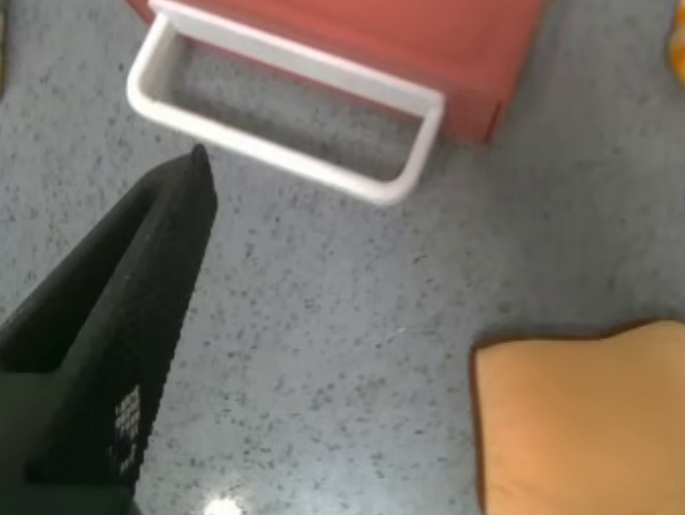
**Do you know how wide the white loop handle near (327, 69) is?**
~6 cm

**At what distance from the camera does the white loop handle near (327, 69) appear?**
~31 cm

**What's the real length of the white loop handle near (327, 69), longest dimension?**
~15 cm

